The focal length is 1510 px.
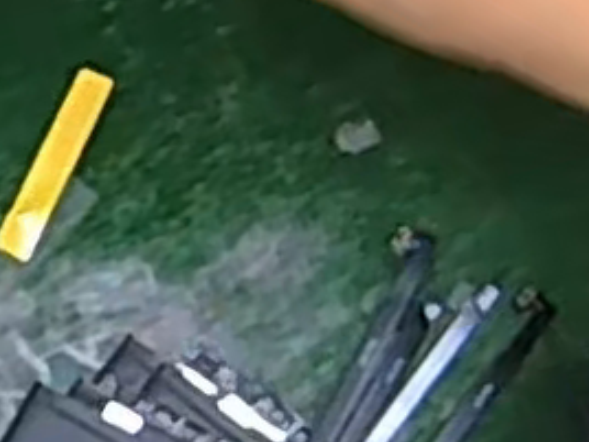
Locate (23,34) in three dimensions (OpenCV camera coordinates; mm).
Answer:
(-53, -36, 291)

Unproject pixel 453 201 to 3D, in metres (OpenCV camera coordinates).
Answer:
(0.030, -0.004, 0.287)

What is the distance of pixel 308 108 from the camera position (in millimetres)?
291

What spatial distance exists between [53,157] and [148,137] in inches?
0.73

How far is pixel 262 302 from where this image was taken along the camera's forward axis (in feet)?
0.915

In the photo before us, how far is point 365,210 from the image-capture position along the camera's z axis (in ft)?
0.938

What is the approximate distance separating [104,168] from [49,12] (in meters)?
0.034

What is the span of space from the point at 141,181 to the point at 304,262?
0.112 feet

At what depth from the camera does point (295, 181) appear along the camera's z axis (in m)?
0.286

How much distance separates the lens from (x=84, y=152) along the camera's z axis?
283 mm

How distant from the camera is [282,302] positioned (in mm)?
279

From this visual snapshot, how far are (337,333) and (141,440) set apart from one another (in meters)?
0.045

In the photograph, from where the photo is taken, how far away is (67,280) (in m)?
0.277

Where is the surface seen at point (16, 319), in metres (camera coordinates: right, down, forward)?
(-0.051, 0.018, 0.274)

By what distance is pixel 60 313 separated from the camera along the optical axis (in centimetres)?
27.5

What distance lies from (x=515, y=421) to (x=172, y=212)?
0.073m

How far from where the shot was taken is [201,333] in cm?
27.6
